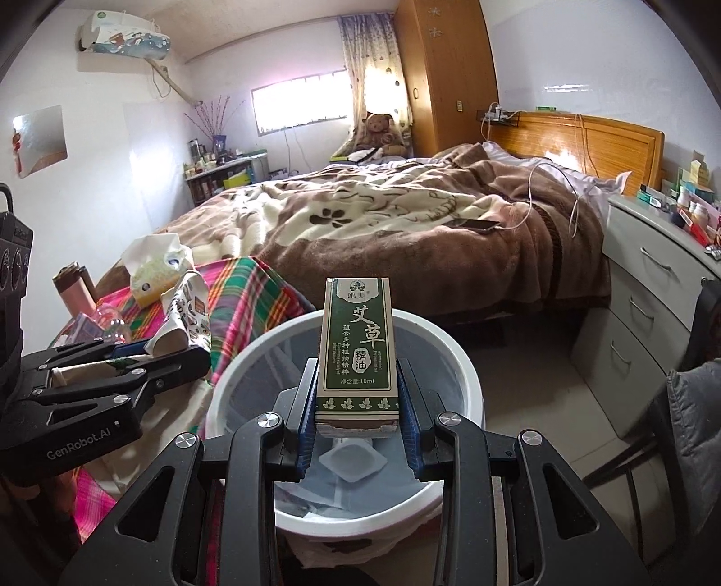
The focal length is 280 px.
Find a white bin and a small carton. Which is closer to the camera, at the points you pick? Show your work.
White bin: at (391, 509), depth: about 13.1 cm
Small carton: at (356, 404), depth: about 9.2 cm
Depths: 9.2 < 13.1
Closer: small carton
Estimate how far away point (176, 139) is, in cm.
181.2
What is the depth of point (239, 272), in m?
0.444
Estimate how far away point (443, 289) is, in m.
0.558
